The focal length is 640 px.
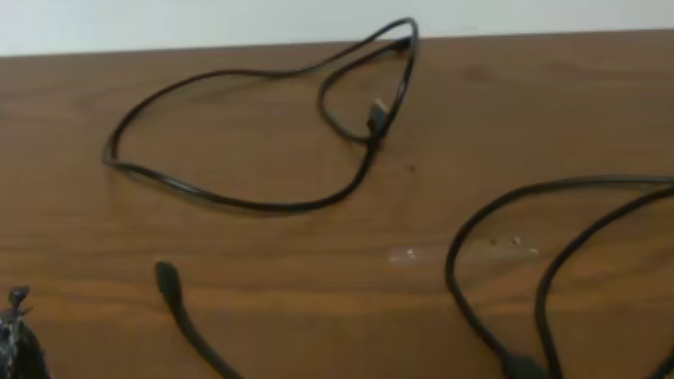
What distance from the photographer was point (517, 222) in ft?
1.24

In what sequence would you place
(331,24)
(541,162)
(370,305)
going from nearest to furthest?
(370,305)
(541,162)
(331,24)

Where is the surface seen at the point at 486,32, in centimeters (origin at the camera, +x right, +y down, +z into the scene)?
(14.1, -14.9, 59.2)

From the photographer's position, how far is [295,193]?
0.41 metres

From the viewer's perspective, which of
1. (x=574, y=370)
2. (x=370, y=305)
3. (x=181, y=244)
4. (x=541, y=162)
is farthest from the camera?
(x=541, y=162)

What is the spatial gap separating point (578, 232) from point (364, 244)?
123mm

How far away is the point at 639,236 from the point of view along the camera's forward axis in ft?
1.18

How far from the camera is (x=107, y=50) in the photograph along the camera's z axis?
24.20 inches

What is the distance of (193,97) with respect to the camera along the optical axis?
0.53m

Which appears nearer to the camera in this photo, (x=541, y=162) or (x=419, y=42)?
(x=541, y=162)

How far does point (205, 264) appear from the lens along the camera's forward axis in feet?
1.20

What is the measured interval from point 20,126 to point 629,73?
499 mm

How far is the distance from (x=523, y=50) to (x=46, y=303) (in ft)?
1.43

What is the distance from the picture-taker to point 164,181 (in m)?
0.43

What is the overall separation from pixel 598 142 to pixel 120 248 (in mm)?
323

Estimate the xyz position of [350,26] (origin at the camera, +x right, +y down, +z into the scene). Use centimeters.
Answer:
(1.3, -15.4, 59.3)

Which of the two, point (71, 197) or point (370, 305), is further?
point (71, 197)

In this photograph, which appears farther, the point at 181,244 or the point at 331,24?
the point at 331,24

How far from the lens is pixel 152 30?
60.0 centimetres

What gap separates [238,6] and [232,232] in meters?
0.28

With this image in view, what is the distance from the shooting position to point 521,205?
15.38 inches

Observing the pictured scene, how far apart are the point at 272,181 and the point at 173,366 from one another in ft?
0.50

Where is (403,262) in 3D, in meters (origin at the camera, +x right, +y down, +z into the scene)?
(0.037, 0.040, 0.357)
